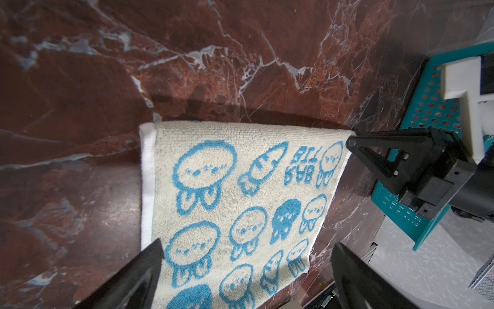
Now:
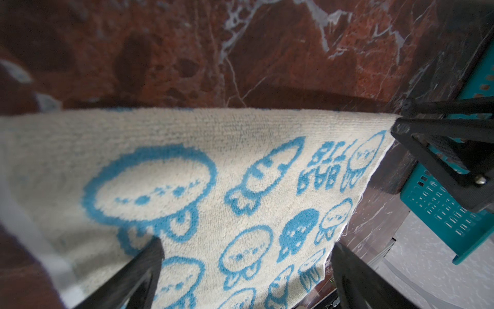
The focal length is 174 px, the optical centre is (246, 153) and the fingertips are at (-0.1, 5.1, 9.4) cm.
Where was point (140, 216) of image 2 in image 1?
[191, 184]
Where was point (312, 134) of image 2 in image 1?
[292, 140]
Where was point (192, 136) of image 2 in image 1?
[229, 136]
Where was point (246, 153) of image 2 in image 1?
[254, 149]
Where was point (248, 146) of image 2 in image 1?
[255, 145]
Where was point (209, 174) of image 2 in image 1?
[232, 161]
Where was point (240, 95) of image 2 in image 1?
[248, 114]
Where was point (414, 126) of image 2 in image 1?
[358, 141]
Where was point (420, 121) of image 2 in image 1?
[362, 137]
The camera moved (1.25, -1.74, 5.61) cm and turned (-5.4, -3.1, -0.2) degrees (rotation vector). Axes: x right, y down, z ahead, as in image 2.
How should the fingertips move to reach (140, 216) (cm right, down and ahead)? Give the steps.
Match in image 1: (191, 184)
Lens distortion: small
Corrected for the turn = (191, 184) rotated by (5.4, 3.1, 0.2) degrees = (202, 167)
Parallax in x = 202 - 140 = 62 px
Pixels from centre = 202 - 246 = -44 px
Depth = (focal length × move right - pixels from centre × move ahead) / parallax = (174 × 1.25 - (-44) × 5.61) / 62 = (217.5 - (-246.84)) / 62 = 464.34 / 62 = 7.5 cm
Right of the camera ≈ -4.6 cm
Down from the camera ≈ 2.5 cm
From the fingertips = (right, down, depth) - fingertips = (-4.6, 2.5, 7.5) - (-0.1, 5.1, 9.4) = (-4.5, -2.6, -1.9) cm
Between the fingers? no
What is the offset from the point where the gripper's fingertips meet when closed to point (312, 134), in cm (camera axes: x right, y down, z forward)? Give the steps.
Match in image 1: (292, 140)
Lens distortion: small
Corrected for the turn = (292, 140) rotated by (5.4, 3.1, 0.2) degrees = (303, 123)
Parallax in y = 123 - 134 = -11 px
Pixels from centre = 123 - 153 = -30 px
Depth = (focal length × move down - pixels from centre × move ahead) / parallax = (174 × (-1.74) - (-30) × 5.61) / (-11) = (-302.76 - (-168.3)) / (-11) = -134.46 / (-11) = 12.2 cm
Right of the camera = (x - centre x) × depth / focal length = (312 - 246) × 12.2 / 174 = 4.6 cm
Down from the camera = (y - centre y) × depth / focal length = (134 - 153) × 12.2 / 174 = -1.3 cm
From the fingertips = (right, down, depth) - fingertips = (4.6, -1.3, 12.2) - (-0.1, 5.1, 9.4) = (4.7, -6.4, 2.8) cm
Between the fingers? no
